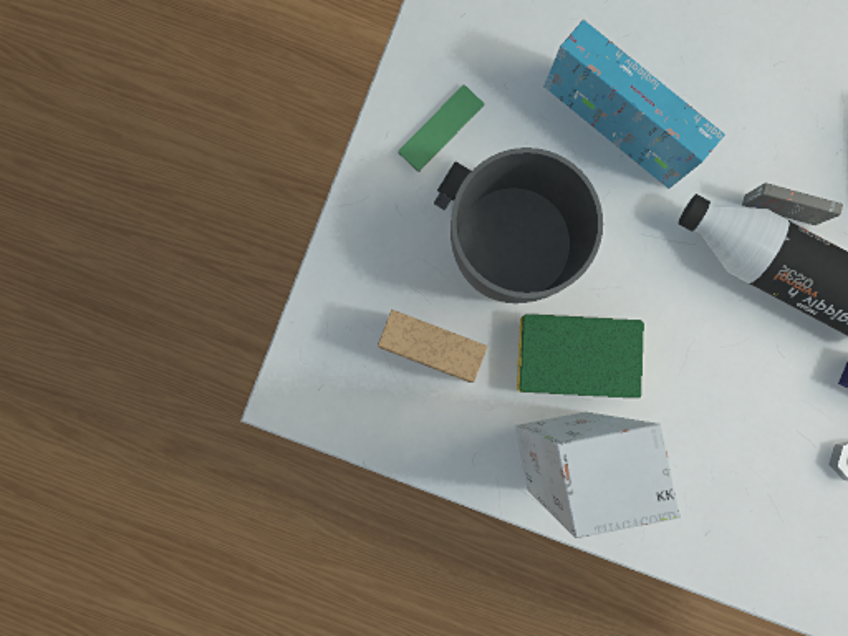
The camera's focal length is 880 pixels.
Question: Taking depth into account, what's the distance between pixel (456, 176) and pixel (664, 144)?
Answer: 0.182 meters

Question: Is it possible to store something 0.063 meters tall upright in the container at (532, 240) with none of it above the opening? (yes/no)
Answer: yes

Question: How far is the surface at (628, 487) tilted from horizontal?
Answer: 0°

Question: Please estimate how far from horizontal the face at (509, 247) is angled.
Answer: 0°

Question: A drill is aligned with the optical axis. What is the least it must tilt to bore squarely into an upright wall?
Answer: 86°

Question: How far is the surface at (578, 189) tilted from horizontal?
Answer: 88°

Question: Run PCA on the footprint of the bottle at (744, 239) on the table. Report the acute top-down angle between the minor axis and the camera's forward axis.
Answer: 28°

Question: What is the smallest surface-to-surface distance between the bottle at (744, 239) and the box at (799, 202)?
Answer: 0.007 meters

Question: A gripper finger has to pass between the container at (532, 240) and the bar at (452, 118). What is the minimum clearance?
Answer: 0.052 meters

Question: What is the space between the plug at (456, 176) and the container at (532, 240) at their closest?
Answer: 0.011 meters

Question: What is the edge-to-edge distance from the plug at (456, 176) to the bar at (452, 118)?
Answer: 0.017 meters

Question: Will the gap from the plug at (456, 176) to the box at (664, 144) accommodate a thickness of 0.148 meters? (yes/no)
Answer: no

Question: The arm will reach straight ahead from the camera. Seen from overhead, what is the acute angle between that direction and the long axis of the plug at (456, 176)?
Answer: 30°

